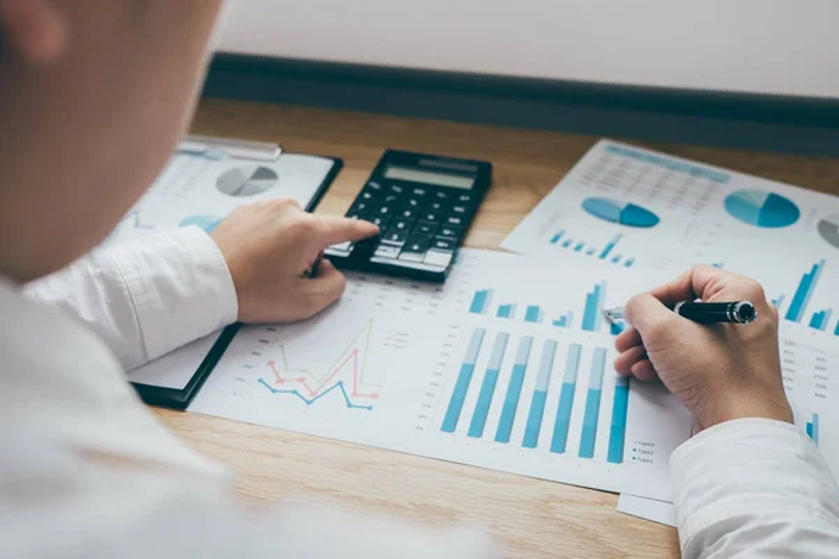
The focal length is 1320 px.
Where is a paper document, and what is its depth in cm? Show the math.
Position in the image: (463, 376)
Edges: (228, 351), (685, 410)
Size in the image = sqrt((685 - 228)^2 + (410 - 351)^2) = 461 px
Actual size: about 29.8 cm
Depth = focal length * actual size / size in the image = 1320 * 29.8 / 461 = 85.3 cm
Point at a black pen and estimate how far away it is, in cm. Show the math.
Position in the image: (704, 312)
Edges: (603, 312), (757, 312)
Size in the image = 757 - 603 = 154 px
Actual size: about 9.6 cm
Depth = focal length * actual size / size in the image = 1320 * 9.6 / 154 = 82.3 cm
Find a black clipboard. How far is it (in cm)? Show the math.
Position in the image: (224, 337)
Edges: (162, 407), (341, 161)
Size in the image = sqrt((341 - 162)^2 + (407 - 161)^2) = 304 px
Actual size: about 19.6 cm
Depth = focal length * actual size / size in the image = 1320 * 19.6 / 304 = 85.1 cm
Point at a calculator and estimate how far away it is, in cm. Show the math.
Position in the image: (414, 214)
Edges: (348, 269), (484, 161)
Size in the image = sqrt((484 - 348)^2 + (269 - 161)^2) = 174 px
Actual size: about 13.0 cm
Depth = focal length * actual size / size in the image = 1320 * 13.0 / 174 = 98.6 cm
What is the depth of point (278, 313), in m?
0.901
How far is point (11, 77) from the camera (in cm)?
57.8
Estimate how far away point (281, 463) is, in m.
0.805
